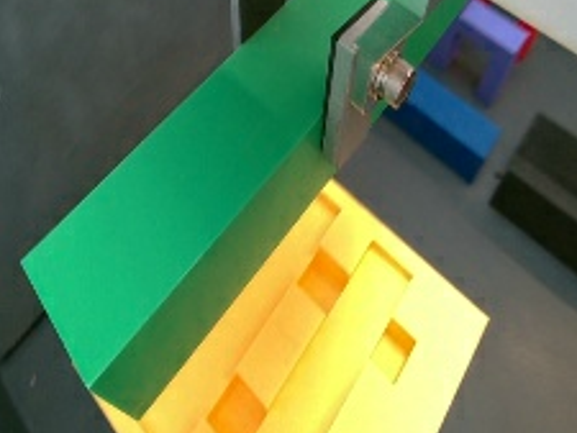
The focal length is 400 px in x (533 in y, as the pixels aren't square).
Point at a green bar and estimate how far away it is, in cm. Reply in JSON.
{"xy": [139, 272], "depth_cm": 11.6}
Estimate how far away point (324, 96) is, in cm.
14.3
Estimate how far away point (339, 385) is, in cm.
30.2
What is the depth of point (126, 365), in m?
0.112
